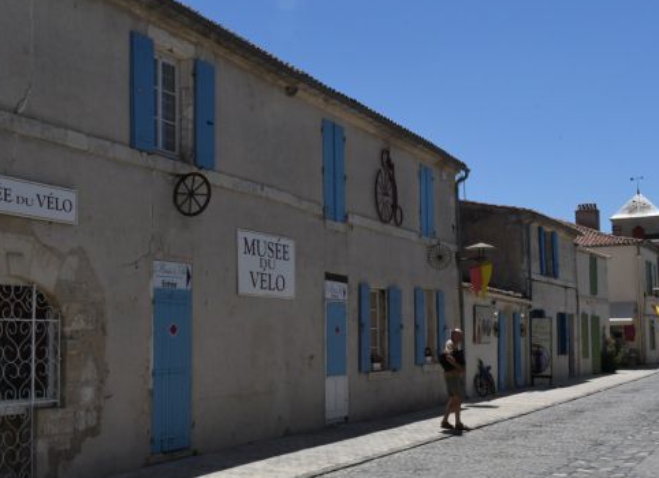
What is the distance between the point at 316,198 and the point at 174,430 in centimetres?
523

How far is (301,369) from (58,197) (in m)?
5.80

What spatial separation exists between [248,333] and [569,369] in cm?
2080

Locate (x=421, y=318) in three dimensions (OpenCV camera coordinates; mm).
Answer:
(1851, 1606, 18922)

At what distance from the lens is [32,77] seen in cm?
926

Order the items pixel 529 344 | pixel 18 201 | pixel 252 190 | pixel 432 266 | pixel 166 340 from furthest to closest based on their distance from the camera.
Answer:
pixel 529 344, pixel 432 266, pixel 252 190, pixel 166 340, pixel 18 201

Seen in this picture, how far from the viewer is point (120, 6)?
10598mm

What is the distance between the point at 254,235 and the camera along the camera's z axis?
13104 mm

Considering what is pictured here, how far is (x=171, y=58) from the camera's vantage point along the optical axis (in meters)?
11.8

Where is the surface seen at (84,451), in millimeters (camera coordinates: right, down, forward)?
(-2530, 2192, 9637)

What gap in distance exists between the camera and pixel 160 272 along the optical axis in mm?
11081

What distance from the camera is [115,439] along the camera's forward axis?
10127 millimetres

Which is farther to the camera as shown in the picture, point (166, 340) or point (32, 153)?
point (166, 340)

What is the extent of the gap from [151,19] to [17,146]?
2.85 meters

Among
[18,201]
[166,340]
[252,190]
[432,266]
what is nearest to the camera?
[18,201]

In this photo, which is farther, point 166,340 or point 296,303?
point 296,303

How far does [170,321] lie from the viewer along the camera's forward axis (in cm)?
1118

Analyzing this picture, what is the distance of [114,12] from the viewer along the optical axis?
1051 cm

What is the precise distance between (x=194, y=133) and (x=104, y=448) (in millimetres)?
4092

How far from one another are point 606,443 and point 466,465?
285cm

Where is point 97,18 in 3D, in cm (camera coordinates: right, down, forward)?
(-254, -242, 1025)

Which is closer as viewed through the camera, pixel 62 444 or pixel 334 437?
pixel 62 444

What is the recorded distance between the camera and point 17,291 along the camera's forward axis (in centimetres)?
908
